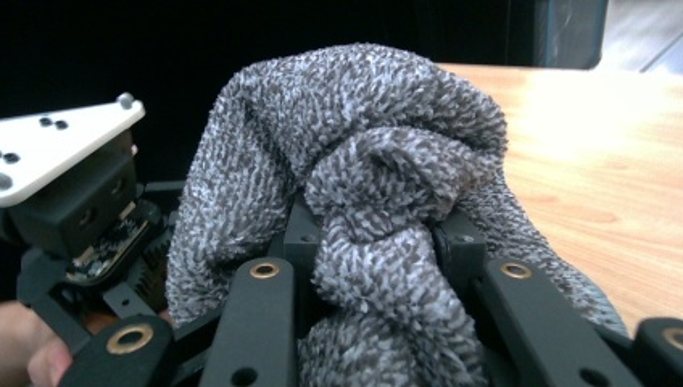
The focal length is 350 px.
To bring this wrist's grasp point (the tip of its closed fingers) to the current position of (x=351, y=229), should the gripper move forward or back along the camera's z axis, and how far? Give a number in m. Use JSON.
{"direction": "back", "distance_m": 0.035}

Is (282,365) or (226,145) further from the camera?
(226,145)

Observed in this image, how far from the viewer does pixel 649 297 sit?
0.649ft

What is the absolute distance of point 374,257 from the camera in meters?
0.07

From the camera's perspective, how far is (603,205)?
0.852 ft

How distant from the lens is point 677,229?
0.744 feet

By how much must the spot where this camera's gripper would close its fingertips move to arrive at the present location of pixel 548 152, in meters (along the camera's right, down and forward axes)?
(0.188, -0.048, 0.215)

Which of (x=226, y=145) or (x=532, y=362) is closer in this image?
(x=532, y=362)

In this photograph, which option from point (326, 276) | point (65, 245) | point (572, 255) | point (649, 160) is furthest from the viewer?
point (649, 160)

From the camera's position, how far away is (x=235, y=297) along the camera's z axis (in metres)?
0.06

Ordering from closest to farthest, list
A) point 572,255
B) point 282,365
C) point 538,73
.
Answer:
1. point 282,365
2. point 572,255
3. point 538,73

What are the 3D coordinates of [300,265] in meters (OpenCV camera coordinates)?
(-0.009, 0.016, 0.077)

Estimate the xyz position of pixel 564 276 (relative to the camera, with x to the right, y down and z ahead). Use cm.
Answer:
(5.8, 2.1, 8.9)

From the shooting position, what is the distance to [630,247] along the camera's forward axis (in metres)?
0.23

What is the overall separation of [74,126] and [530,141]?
365 millimetres

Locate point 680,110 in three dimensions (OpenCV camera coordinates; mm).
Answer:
(314, -78, 321)

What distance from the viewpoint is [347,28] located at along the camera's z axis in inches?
46.78

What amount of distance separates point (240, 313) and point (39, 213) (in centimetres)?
10.7

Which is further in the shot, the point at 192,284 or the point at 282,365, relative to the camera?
the point at 192,284

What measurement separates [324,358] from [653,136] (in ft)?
1.22

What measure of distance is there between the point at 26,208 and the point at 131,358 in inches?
4.06

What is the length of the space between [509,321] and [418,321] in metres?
0.02

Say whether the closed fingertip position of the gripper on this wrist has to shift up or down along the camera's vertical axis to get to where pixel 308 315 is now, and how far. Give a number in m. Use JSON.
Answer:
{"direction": "down", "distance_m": 0.019}

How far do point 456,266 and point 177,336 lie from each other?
0.06 metres

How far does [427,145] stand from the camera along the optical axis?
0.252 ft

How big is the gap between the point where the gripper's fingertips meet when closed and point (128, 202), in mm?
115

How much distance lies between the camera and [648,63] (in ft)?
5.39
